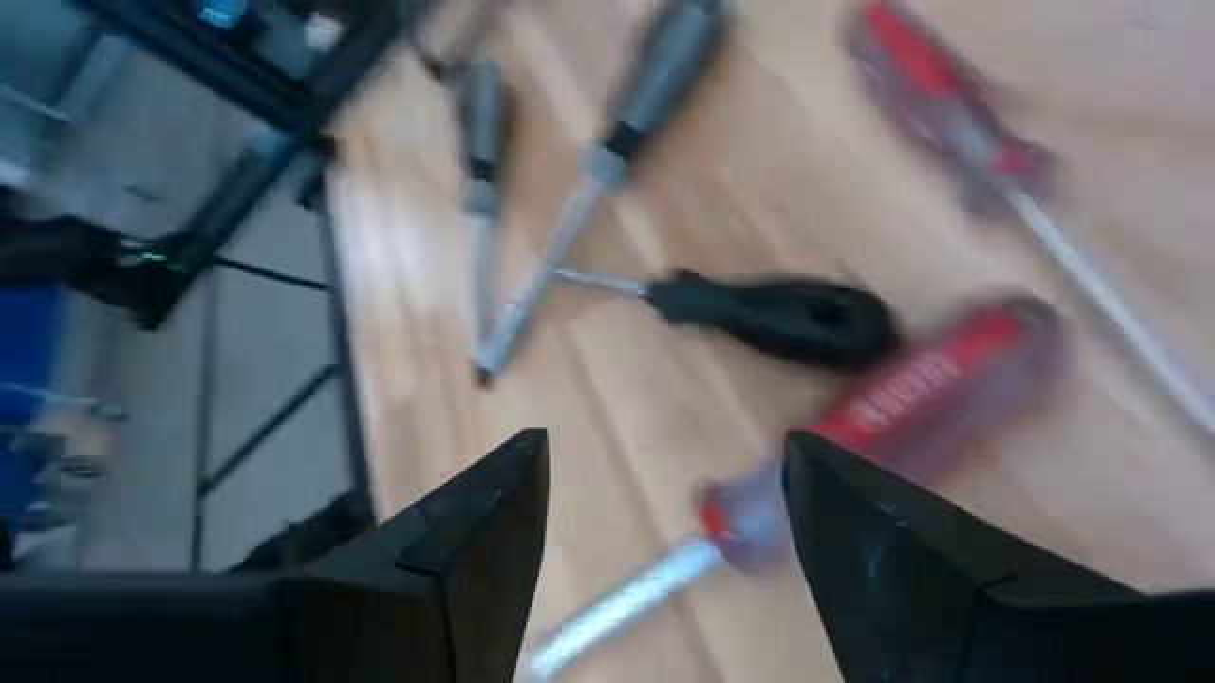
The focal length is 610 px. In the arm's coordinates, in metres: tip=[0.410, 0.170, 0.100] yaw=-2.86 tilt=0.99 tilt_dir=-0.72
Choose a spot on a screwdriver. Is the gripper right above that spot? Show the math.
Screwdriver: pixel (921, 84)
Going straight down, the gripper lands at: (860, 514)
Gap right in the image ≈ 0.048 m
Gap up in the image ≈ 0.122 m
Image right, in the arm's axes = (cos(yaw), sin(yaw)) = (cos(-2.86), sin(-2.86)) = (-0.961, -0.278)
Image up, in the arm's axes = (-sin(yaw), cos(yaw)) = (0.278, -0.961)
Move = gap right * image right + gap up * image up = 0.048 * (-0.961, -0.278) + 0.122 * (0.278, -0.961) = (-0.012, -0.131) m
New position = tip + move = (0.410, 0.170) + (-0.012, -0.131) = (0.398, 0.039) m
Length of the move = sqrt((-0.012)^2 + (-0.131)^2) = 0.132 m
Lined up (within 0.02 m)? 0.132 >= 0.02, so no
